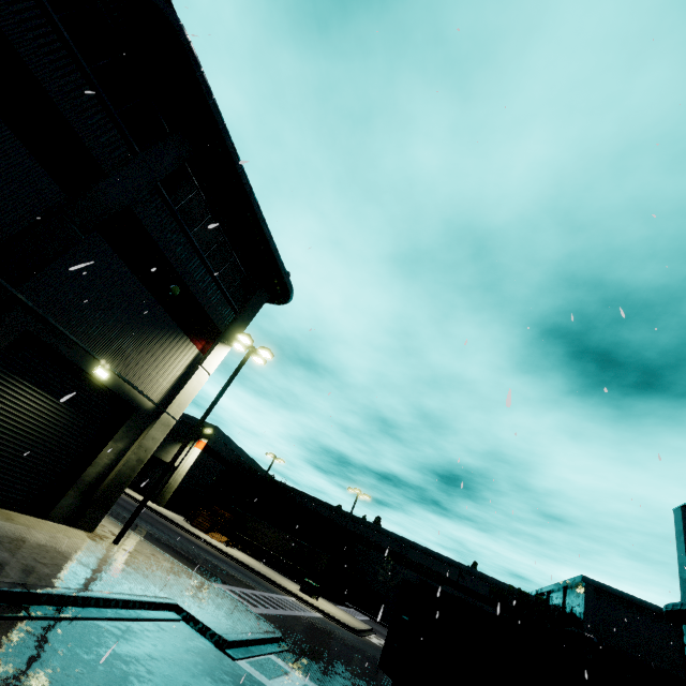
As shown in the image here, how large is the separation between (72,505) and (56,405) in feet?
12.6

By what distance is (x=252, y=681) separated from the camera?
339 inches

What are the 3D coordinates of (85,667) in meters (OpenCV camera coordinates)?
(-4.34, 5.46, 5.77)

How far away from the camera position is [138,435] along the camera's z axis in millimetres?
14188

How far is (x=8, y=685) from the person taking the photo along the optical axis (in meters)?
4.59

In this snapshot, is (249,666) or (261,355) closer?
(249,666)

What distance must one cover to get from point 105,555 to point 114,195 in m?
11.8

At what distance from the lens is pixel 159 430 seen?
48.5ft

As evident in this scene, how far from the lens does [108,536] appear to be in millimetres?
13875

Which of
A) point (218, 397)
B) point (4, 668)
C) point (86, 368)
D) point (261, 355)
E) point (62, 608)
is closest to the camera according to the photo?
point (4, 668)

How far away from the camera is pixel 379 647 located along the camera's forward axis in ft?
82.6

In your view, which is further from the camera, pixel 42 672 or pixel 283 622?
pixel 283 622

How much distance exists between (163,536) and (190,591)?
13142 mm

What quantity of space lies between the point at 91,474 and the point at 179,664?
317 inches

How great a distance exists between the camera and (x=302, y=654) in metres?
13.2

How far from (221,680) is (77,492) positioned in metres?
8.55

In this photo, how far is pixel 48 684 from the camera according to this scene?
16.3 feet

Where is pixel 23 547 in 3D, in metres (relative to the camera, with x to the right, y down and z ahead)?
(-7.84, 5.00, 8.41)

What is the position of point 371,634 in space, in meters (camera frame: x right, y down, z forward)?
(2.47, 25.32, 29.84)

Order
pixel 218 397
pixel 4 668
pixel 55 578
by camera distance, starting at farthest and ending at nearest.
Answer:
pixel 218 397, pixel 55 578, pixel 4 668

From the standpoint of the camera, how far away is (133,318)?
12938mm

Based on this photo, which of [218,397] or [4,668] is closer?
[4,668]

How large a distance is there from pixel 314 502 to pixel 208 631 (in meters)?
52.7
